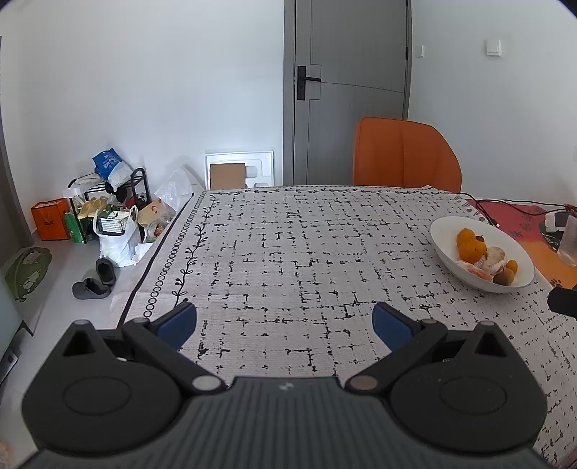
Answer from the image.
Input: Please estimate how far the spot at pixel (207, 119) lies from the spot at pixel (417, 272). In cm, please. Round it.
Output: 165 cm.
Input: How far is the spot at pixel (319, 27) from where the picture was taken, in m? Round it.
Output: 1.30 m.
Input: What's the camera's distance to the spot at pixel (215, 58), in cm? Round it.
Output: 138 cm.
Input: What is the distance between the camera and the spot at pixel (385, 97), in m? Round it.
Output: 1.58 m.
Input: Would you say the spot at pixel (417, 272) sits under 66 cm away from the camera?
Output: Yes.
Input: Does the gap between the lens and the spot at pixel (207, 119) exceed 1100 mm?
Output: Yes.
